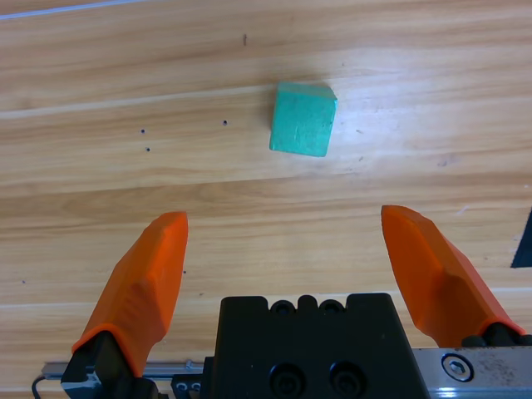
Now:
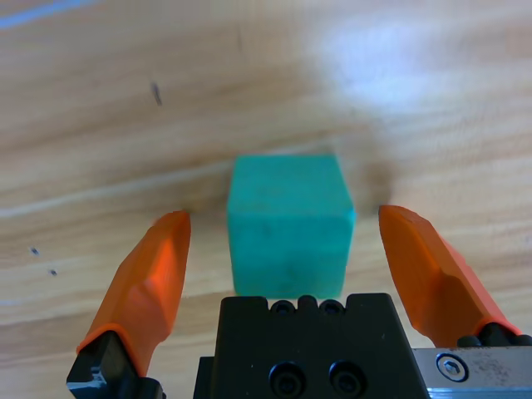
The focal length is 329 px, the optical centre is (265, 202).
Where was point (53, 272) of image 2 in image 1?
[148, 149]
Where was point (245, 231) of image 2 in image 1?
[284, 101]
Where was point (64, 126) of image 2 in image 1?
[191, 50]
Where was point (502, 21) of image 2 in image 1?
[416, 26]
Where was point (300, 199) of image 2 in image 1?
[311, 93]
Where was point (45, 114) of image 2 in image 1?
[183, 42]
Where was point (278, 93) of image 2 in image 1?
[306, 48]
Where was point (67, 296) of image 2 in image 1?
[149, 171]
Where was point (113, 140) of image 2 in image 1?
[214, 62]
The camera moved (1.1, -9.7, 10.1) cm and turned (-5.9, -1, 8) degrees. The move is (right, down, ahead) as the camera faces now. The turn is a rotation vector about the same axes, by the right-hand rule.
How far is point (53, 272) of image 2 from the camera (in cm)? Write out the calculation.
Match in image 1: (148, 149)
Lens distortion: small
With the camera's turn undone = (148, 149) rotated by (5.9, 1, -8) degrees = (144, 131)
Parallax in y = 131 - 272 = -141 px
Pixels from centre = 131 - 202 = -71 px
Depth = (focal length * move down - pixels from centre * move ahead) / parallax = (329 * (-9.7) - (-71) * 10.1) / (-141) = (-3191.3 - (-717.1)) / (-141) = -2474.2 / (-141) = 17.5 cm
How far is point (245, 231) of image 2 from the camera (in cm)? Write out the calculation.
Match in image 1: (284, 101)
Lens distortion: small
With the camera's turn undone = (284, 101) rotated by (5.9, 1, -8) degrees = (273, 60)
Parallax in y = 60 - 231 = -171 px
Pixels from centre = 60 - 202 = -142 px
Depth = (focal length * move down - pixels from centre * move ahead) / parallax = (329 * (-9.7) - (-142) * 10.1) / (-171) = (-3191.3 - (-1434.2)) / (-171) = -1757.1 / (-171) = 10.3 cm
